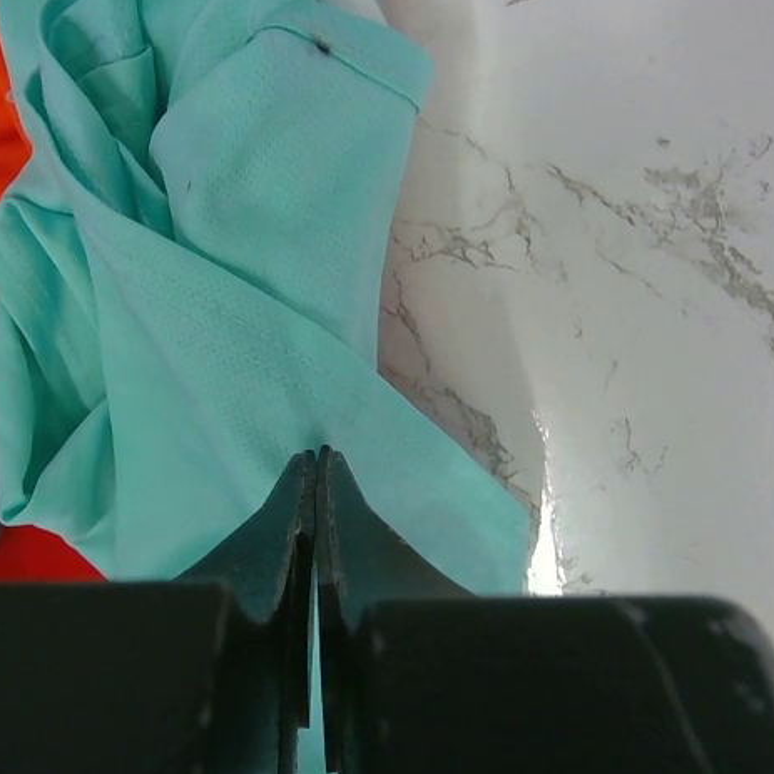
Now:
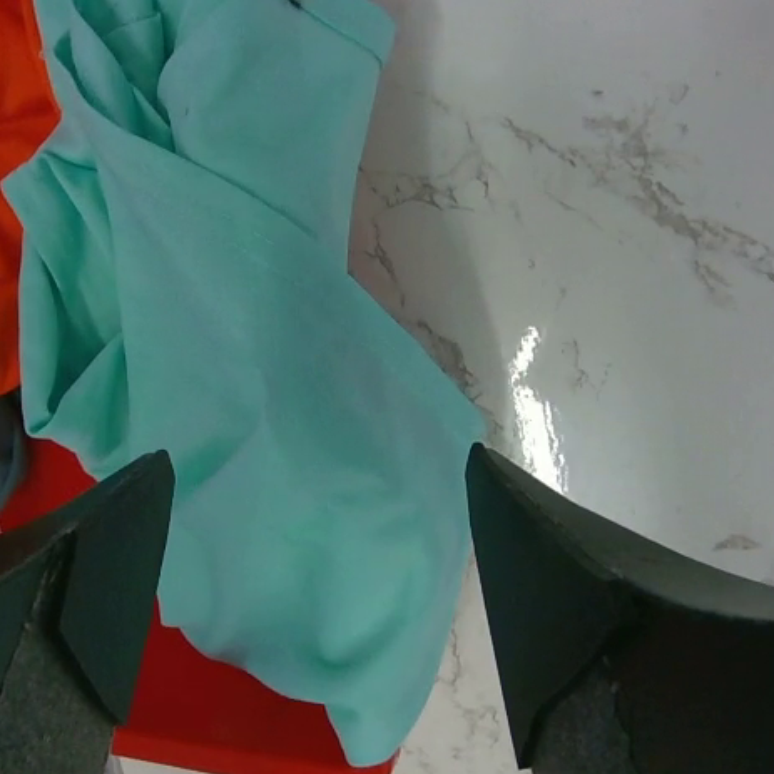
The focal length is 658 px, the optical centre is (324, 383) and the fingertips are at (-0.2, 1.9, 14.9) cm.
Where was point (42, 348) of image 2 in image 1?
[15, 422]
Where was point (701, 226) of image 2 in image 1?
out of view
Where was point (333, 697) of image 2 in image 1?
out of view
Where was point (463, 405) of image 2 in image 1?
[504, 499]
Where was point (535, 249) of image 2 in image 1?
[584, 316]
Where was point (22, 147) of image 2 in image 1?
out of view
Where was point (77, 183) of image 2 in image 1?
[52, 231]
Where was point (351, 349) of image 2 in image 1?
[379, 457]
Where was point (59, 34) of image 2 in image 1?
[28, 70]
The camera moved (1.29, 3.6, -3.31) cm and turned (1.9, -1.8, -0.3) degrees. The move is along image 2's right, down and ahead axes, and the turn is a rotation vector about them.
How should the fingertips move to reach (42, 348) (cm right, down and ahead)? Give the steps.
Match in image 1: (15, 422)
Lens distortion: small
Without the rotation = (15, 422) rotated by (-1.9, 1.8, 0.3) degrees = (39, 442)
Disparity in y = 442 - 348 = 94 px
Pixels from centre = 442 - 383 = 59 px
Depth = (focal length × move down - pixels from centre × move ahead) / disparity = (658 × 3.6 - 59 × (-3.31)) / 94 = (2368.8 - (-195.29)) / 94 = 2564.09 / 94 = 27.3 cm
Right of the camera = (x - centre x) × depth / focal length = (42 - 324) × 27.3 / 658 = -11.7 cm
Down from the camera = (y - centre y) × depth / focal length = (348 - 383) × 27.3 / 658 = -1.5 cm
Offset = (right, down, depth) - fingertips = (-11.7, -1.5, 27.3) - (-0.2, 1.9, 14.9) = (-11.5, -3.4, 12.4) cm
Would closing now pinch that exact spot? no
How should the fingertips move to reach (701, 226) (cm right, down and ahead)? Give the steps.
Match in image 1: out of view, so can't triangulate
Estimated depth ≈ 22.3 cm
Right of the camera = (x - centre x) × depth / focal length = (701 - 324) × 22.3 / 658 = 12.8 cm
Down from the camera = (y - centre y) × depth / focal length = (226 - 383) × 22.3 / 658 = -5.3 cm
Offset = (right, down, depth) - fingertips = (12.8, -5.3, 22.3) - (-0.2, 1.9, 14.9) = (13.0, -7.2, 7.4) cm
Would closing now pinch that exact spot? no
